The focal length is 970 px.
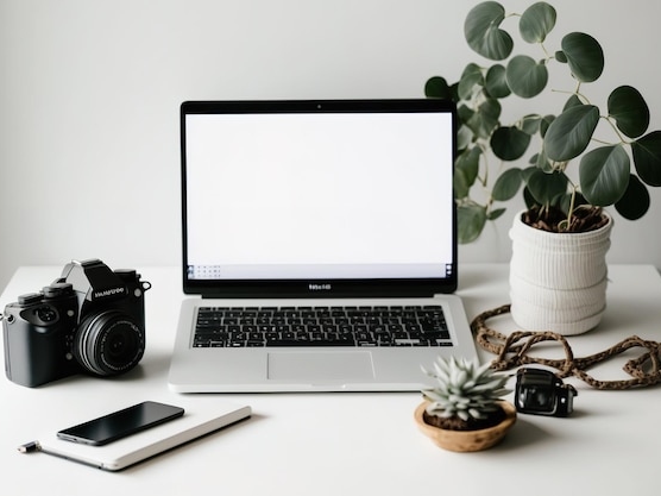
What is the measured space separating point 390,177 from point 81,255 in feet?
1.99

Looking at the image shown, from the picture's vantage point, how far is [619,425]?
1.15 metres

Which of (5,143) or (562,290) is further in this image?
(5,143)

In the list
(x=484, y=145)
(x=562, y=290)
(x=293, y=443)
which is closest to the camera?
(x=293, y=443)

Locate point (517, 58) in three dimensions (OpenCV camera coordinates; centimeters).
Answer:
(28, -28, 144)

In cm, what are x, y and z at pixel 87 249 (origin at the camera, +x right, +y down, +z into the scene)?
(-44, 0, 177)

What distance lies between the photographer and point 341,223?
155 cm

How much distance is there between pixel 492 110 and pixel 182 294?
1.95 feet

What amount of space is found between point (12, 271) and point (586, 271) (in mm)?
1023

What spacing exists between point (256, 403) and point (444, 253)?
0.47 m

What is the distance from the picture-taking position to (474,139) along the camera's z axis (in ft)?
5.21

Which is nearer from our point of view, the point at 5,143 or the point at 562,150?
the point at 562,150

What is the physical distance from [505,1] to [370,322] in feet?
2.04

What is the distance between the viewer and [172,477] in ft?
3.39

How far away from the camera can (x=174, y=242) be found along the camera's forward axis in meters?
1.77

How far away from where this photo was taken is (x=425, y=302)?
1.52m

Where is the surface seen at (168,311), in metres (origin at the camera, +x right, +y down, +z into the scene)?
(-0.26, 0.10, 1.54)

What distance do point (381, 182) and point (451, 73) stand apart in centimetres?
28

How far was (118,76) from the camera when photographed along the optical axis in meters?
1.69

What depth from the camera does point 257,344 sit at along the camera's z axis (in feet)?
4.46

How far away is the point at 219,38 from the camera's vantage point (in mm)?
1671

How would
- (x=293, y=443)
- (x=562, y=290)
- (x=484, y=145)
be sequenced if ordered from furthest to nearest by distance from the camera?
(x=484, y=145)
(x=562, y=290)
(x=293, y=443)

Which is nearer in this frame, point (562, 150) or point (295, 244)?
point (562, 150)
